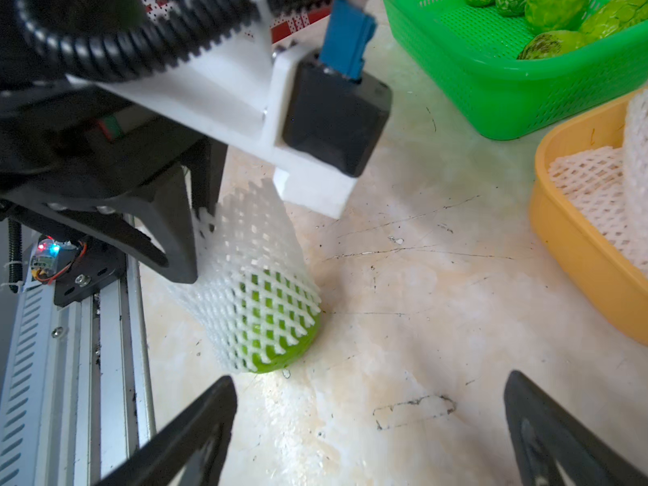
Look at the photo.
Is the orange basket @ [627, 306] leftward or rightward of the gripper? right
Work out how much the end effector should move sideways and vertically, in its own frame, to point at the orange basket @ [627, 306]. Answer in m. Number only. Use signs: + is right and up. (0.160, -0.021)
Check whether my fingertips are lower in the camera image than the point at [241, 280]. yes
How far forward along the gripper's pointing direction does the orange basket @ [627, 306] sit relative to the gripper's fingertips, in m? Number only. 0.071
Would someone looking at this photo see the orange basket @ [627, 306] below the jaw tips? no
